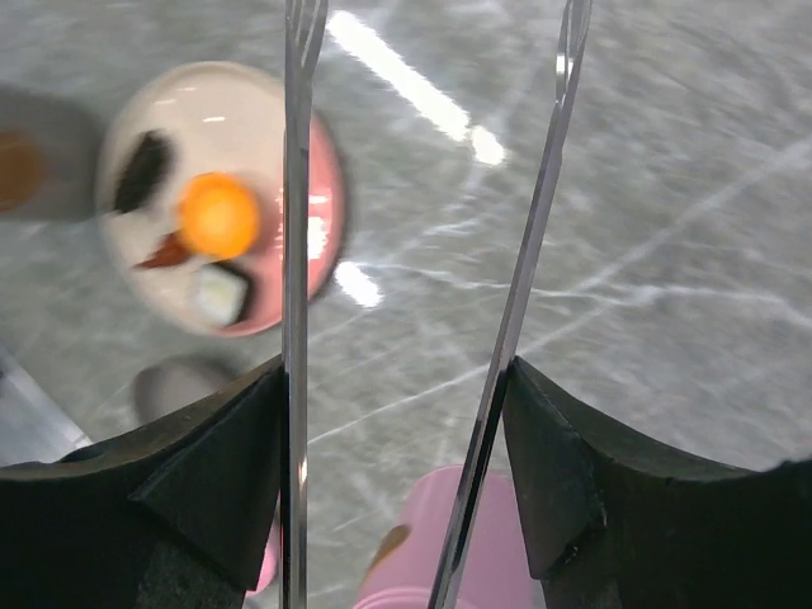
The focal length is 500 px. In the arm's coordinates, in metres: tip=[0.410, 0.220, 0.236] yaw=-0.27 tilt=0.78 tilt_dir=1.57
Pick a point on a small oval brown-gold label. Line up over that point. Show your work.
Small oval brown-gold label: at (20, 157)
Going straight down, the gripper lands at: (487, 288)
Gap right in the picture ≈ -0.314 m
Gap up in the picture ≈ 0.092 m
Picture right, in the arm's axes = (cos(yaw), sin(yaw)) = (cos(-0.27), sin(-0.27)) = (0.964, -0.267)
Picture up, in the arm's axes = (-sin(yaw), cos(yaw)) = (0.267, 0.964)
Move = gap right × picture right + gap up × picture up = -0.314 × (0.964, -0.267) + 0.092 × (0.267, 0.964) = (-0.278, 0.173) m
Goal = tip + move = (0.410, 0.220) + (-0.278, 0.173) = (0.132, 0.393) m
Distance to move = √((-0.278)² + 0.173²) = 0.327 m
Lined up already (within 0.02 m)? 0.327 ≥ 0.02, so no
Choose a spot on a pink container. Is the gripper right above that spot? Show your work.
Pink container: at (399, 580)
Going straight down, the gripper lands at: (487, 288)
Gap right in the picture ≈ -0.028 m
Gap up in the picture ≈ -0.143 m
Picture right, in the arm's axes = (cos(yaw), sin(yaw)) = (cos(-0.27), sin(-0.27)) = (0.964, -0.267)
Picture up, in the arm's axes = (-sin(yaw), cos(yaw)) = (0.267, 0.964)
Move = gap right × picture right + gap up × picture up = -0.028 × (0.964, -0.267) + (-0.143) × (0.267, 0.964) = (-0.065, -0.130) m
Goal = tip + move = (0.410, 0.220) + (-0.065, -0.130) = (0.345, 0.090) m
Distance to move = √((-0.065)² + (-0.130)²) = 0.145 m
Lined up (within 0.02 m)? 0.145 ≥ 0.02, so no
